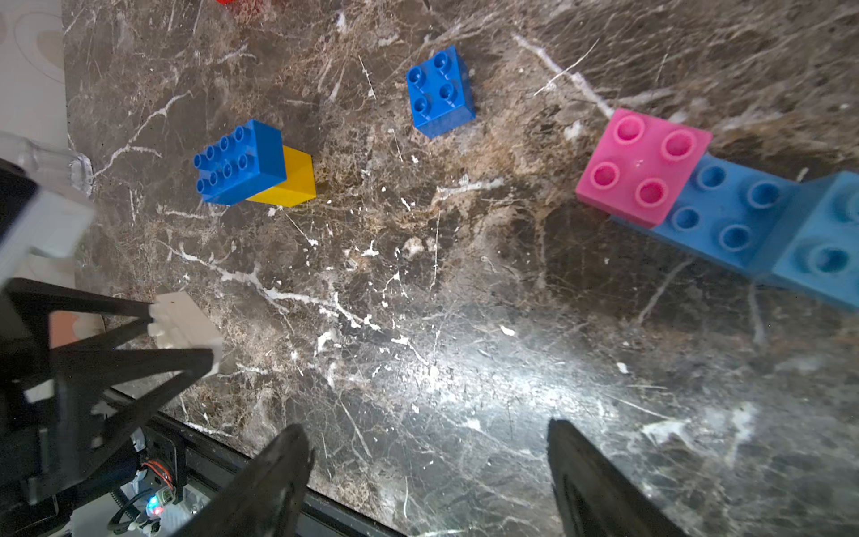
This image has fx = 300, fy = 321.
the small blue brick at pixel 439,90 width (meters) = 0.034
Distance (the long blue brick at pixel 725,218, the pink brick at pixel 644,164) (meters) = 0.039
